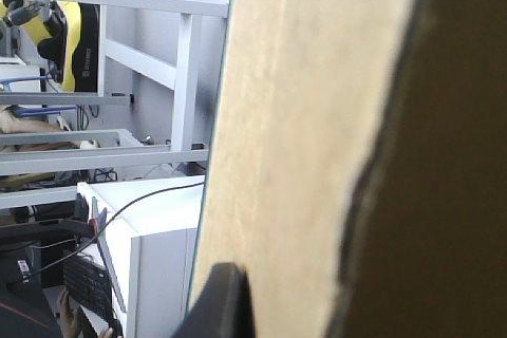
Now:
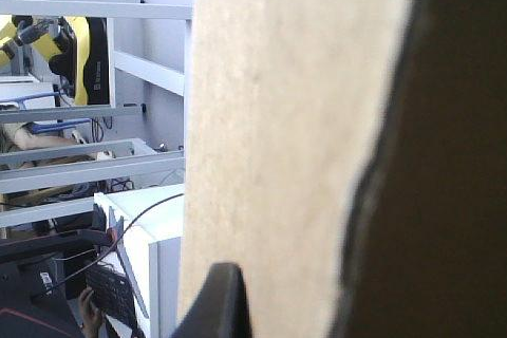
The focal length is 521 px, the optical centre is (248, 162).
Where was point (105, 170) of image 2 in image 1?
[88, 159]
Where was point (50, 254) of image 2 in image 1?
[29, 241]
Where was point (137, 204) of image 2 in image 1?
[121, 196]
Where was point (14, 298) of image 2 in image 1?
out of view
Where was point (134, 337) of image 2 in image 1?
[109, 330]
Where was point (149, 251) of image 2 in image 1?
[131, 245]
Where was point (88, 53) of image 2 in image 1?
[78, 39]
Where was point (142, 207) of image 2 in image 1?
[126, 200]
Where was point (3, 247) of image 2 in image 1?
out of view
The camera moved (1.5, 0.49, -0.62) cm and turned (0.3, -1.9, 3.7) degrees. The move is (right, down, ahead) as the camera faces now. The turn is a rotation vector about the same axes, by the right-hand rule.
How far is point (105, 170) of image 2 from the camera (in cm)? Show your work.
Match in image 1: (88, 159)
Lens distortion: small
Without the rotation = (88, 159) rotated by (-0.3, 1.9, -3.7) degrees = (107, 171)
Disparity in x = 107 - 105 = 2 px, too small to triangulate
Depth by eye ≈ 201.0 cm
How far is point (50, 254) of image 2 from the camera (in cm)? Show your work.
Match in image 1: (29, 241)
Lens distortion: small
Without the rotation = (29, 241) rotated by (-0.3, 1.9, -3.7) degrees = (54, 256)
Disparity in x = 54 - 50 = 4 px, too small to triangulate
Depth by eye ≈ 144.6 cm
